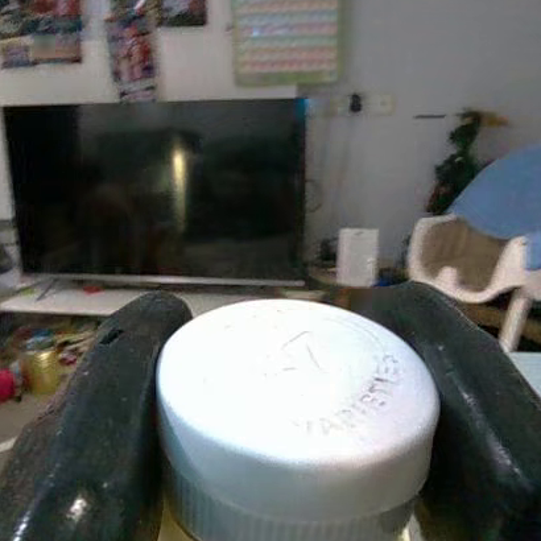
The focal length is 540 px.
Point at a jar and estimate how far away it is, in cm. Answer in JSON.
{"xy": [292, 461], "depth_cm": 5.9}
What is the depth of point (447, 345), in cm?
6.8
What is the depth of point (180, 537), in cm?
6.9
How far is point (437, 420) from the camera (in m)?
0.063
